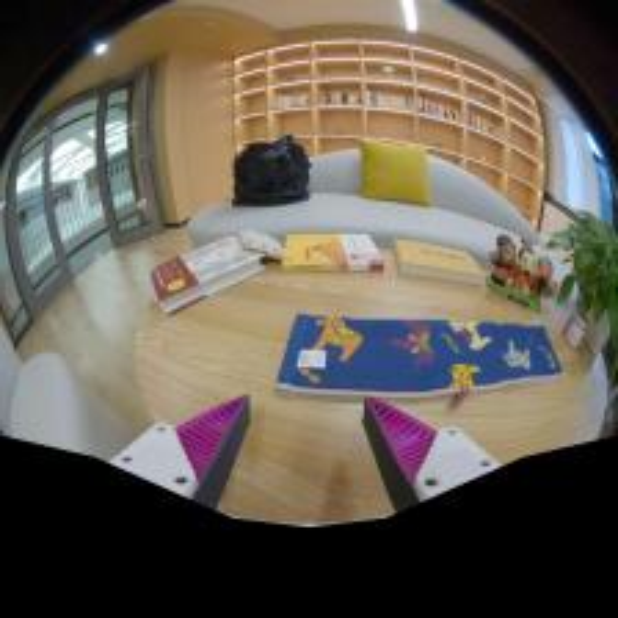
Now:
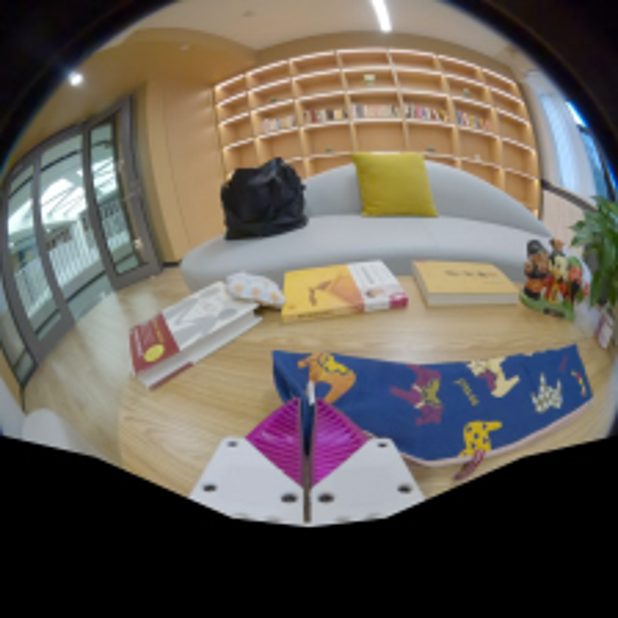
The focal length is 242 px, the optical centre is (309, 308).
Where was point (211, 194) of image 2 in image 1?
[219, 161]
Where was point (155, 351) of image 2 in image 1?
[177, 284]
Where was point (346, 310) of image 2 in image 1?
[333, 267]
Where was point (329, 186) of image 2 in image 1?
[334, 166]
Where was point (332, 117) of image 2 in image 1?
[346, 101]
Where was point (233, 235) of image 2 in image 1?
[239, 202]
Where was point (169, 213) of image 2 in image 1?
[177, 176]
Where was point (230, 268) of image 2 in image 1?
[237, 229]
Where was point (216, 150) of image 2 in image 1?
[229, 119]
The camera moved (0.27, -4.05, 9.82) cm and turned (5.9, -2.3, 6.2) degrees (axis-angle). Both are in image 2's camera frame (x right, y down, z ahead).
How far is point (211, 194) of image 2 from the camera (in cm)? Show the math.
Same point in image 1: (219, 161)
Lens distortion: too large to triangulate
Depth by eye: about 235.1 cm
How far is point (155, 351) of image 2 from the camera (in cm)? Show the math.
Same point in image 1: (177, 284)
Lens distortion: too large to triangulate
Depth by eye: about 29.3 cm
